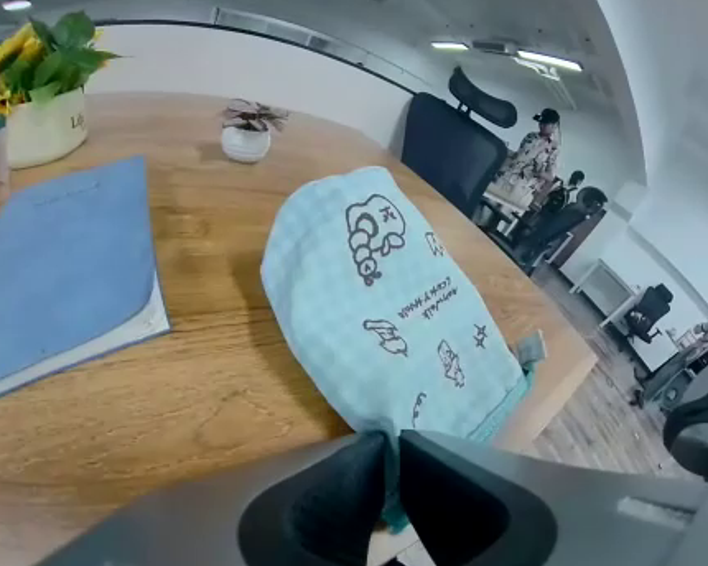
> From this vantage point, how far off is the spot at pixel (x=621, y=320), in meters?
2.455
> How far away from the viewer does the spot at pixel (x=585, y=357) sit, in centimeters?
24.2
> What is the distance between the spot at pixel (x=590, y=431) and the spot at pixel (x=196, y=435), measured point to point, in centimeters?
214.3
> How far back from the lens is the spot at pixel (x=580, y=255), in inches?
122.4
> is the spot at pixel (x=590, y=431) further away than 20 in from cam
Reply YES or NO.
YES
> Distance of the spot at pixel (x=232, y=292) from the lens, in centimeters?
15.1
